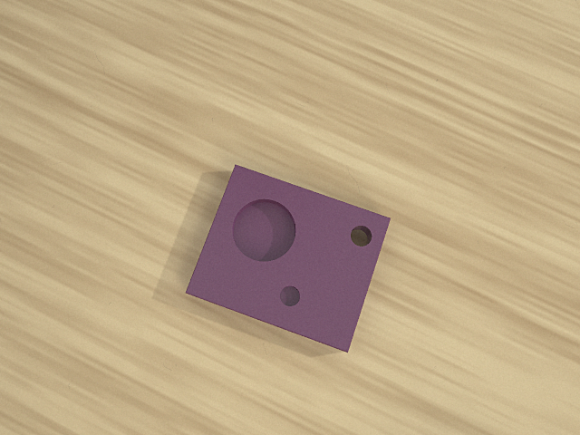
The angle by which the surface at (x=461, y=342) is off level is 0°.
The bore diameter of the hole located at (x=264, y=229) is 32 millimetres.
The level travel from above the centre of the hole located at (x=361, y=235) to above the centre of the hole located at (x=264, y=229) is 49 millimetres.
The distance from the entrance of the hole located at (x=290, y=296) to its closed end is 4 millimetres.
